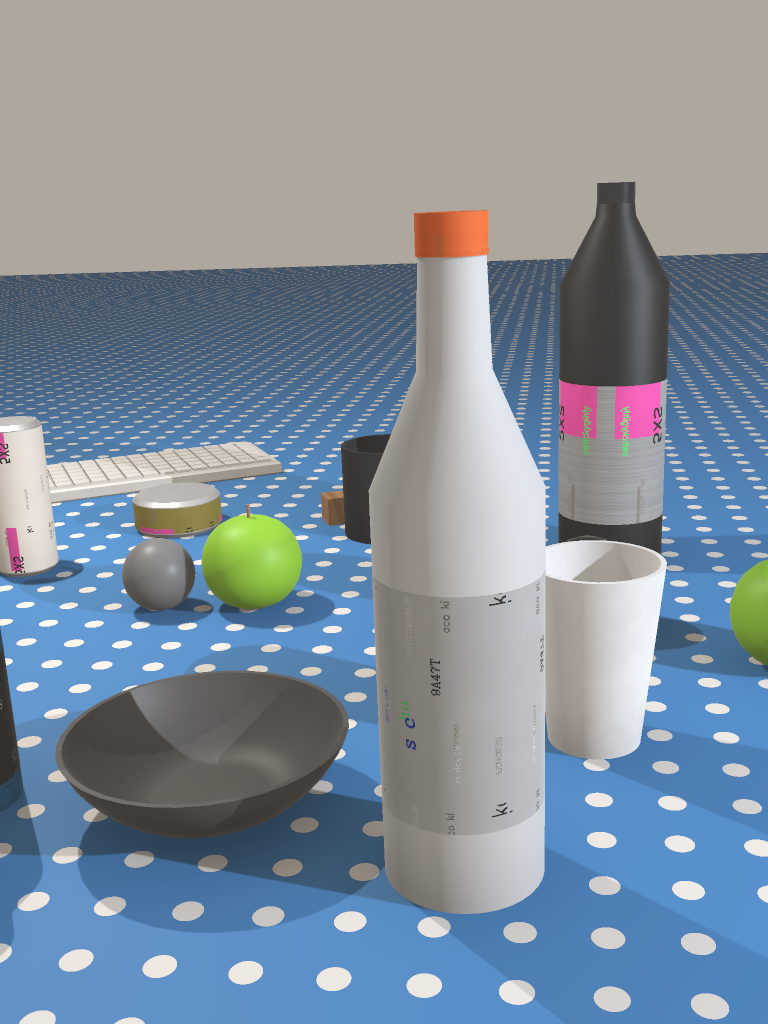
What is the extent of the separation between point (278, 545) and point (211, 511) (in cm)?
24.9

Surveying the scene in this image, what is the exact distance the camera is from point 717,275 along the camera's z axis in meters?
3.775

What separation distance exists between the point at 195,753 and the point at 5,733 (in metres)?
0.105

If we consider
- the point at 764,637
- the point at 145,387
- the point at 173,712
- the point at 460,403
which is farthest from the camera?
the point at 145,387

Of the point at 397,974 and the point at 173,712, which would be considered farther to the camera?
the point at 173,712

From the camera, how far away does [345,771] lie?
616 millimetres

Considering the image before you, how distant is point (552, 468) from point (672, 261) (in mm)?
3560

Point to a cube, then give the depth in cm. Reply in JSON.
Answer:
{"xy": [333, 507], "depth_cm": 107.4}

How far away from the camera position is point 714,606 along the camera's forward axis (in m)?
0.834

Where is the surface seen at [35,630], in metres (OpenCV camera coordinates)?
(-0.266, 0.090, 0.840)

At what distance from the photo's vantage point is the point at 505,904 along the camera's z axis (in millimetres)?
493

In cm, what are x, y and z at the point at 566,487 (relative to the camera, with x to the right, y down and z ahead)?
(15.4, -2.1, 92.7)

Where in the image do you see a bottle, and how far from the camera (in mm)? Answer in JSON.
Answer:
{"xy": [459, 604], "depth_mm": 450}

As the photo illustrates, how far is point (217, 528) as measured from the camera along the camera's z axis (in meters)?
0.853

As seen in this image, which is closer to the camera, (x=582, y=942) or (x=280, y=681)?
(x=582, y=942)

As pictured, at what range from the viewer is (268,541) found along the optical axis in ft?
2.738

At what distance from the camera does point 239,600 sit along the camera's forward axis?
2.757 feet

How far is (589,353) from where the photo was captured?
0.878m

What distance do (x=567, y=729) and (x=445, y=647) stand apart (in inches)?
7.58
